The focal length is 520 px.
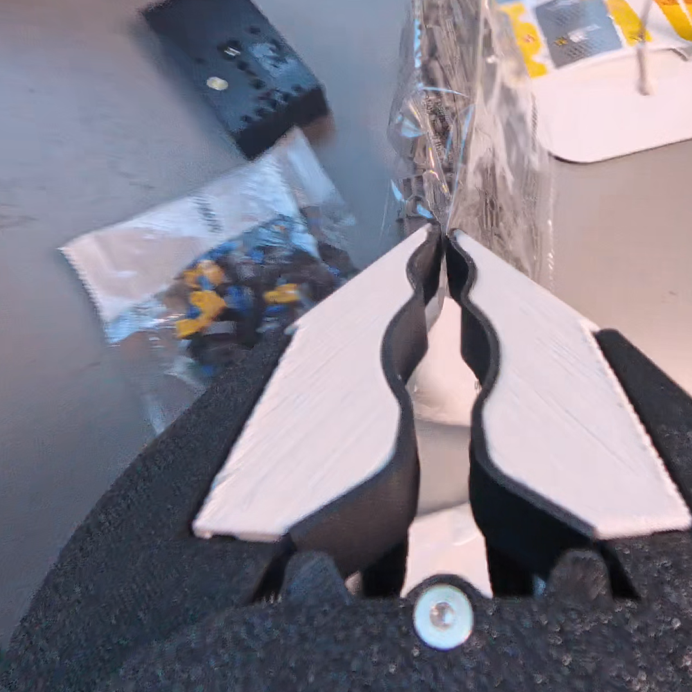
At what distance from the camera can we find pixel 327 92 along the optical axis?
0.302 metres

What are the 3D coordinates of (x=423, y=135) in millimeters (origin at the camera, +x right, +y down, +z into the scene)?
(25, -66, 152)

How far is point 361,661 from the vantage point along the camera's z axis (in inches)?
2.09

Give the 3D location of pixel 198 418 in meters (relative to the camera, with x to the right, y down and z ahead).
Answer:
(-0.021, 0.010, 0.086)

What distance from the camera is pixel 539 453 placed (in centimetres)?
7.1

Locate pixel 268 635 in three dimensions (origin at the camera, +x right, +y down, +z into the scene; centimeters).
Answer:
(-0.6, 2.7, 5.7)

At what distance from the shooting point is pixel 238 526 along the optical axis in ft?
0.233

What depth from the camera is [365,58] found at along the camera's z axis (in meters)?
0.302

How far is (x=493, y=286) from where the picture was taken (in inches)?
4.08

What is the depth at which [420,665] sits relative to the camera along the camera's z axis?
0.052 m

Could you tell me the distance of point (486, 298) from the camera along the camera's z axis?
3.97 inches

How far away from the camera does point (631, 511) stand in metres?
0.063
